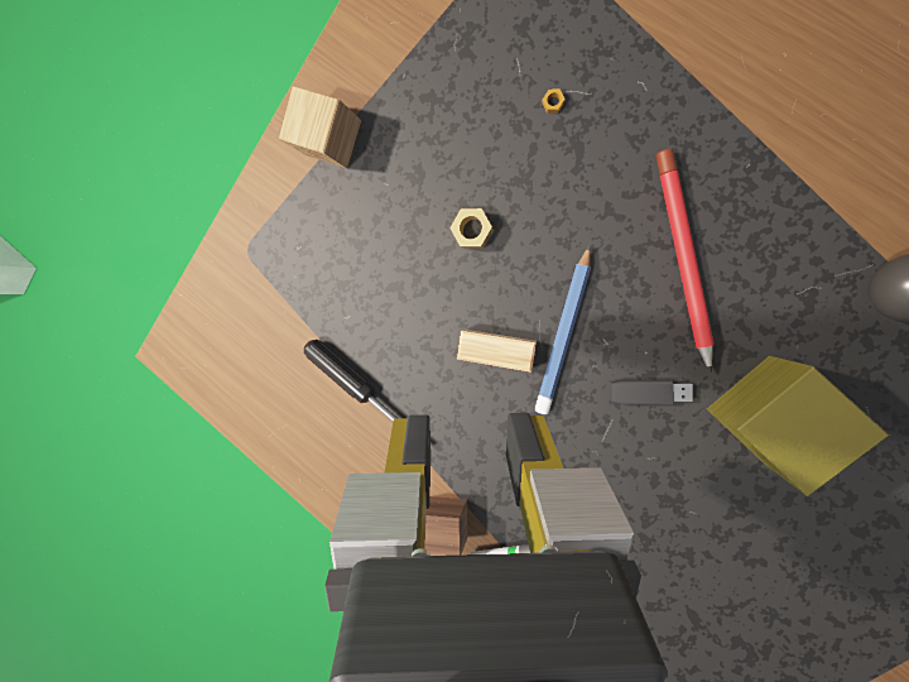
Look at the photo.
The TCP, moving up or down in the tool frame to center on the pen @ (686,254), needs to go 5.1 cm up.
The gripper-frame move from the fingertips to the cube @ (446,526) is 1.0 cm to the left, 13.3 cm down and 7.8 cm forward.
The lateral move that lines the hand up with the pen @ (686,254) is 14.7 cm to the right.
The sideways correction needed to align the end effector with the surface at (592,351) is 9.5 cm to the right.
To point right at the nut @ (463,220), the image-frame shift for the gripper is up.
